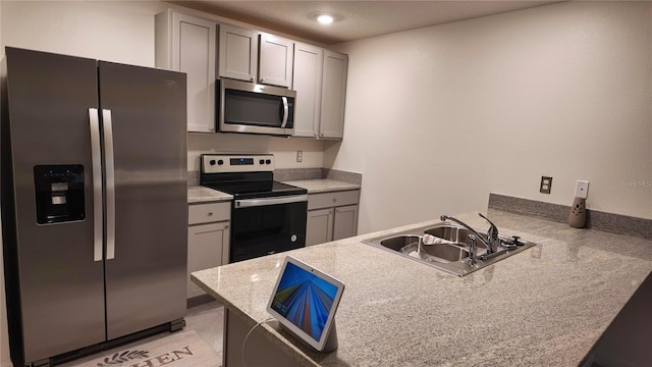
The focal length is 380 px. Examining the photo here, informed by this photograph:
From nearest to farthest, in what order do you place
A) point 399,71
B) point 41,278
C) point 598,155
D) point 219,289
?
point 219,289
point 41,278
point 598,155
point 399,71

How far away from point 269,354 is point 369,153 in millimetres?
2720

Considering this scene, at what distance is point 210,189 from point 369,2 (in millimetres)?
1856

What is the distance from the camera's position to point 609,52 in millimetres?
2229

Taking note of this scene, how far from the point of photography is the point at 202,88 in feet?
9.39

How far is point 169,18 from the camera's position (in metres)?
2.65

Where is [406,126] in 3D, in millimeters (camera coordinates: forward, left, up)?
(3328, -716, 500)

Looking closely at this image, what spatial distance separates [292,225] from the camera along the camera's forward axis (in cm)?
326

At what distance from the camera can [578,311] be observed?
123cm

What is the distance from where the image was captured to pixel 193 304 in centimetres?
292

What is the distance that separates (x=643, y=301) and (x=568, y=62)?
148 centimetres

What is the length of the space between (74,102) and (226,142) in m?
1.48

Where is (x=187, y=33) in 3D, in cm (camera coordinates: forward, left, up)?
(274, 100, 109)

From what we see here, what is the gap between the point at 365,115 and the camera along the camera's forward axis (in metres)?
3.68

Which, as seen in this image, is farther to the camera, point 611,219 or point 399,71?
point 399,71

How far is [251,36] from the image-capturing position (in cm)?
306

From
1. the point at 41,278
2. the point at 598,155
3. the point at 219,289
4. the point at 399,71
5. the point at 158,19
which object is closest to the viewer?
the point at 219,289

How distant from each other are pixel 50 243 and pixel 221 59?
67.4 inches

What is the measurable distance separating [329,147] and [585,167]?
237cm

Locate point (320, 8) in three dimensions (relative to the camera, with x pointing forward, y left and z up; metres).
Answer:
(2.82, 0.04, 1.31)

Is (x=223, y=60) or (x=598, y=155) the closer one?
(x=598, y=155)

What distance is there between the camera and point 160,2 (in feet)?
9.29

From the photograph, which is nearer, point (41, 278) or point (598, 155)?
point (41, 278)
